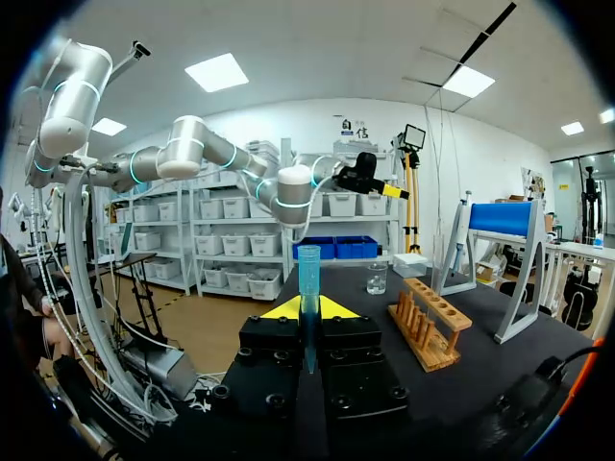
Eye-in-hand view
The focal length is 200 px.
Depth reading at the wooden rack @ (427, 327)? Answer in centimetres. 26 cm.
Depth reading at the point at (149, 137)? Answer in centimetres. 267 cm.
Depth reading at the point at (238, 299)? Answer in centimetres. 217 cm.
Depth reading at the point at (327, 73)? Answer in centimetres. 189 cm.
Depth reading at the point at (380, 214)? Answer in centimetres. 194 cm.
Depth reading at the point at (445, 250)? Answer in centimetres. 247 cm.
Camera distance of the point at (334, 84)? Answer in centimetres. 213 cm.
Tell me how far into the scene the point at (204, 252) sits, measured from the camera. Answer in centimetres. 214 cm.
